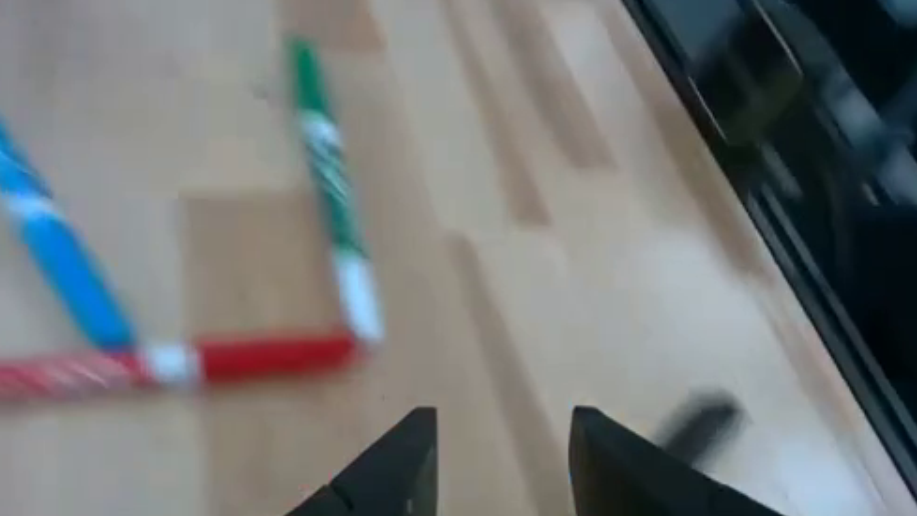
Q1. Which vertical direction in the frame moves the gripper away from the green marker near (312, 109)?
A1. Down

Q2. Does the green marker near (312, 109) appear to the left or to the right of the blue marker near (55, 244) in the frame?
A2. Right

Q3. To reach the blue marker near (55, 244), which vertical direction in the picture must the green marker near (312, 109) travel?
A3. Down

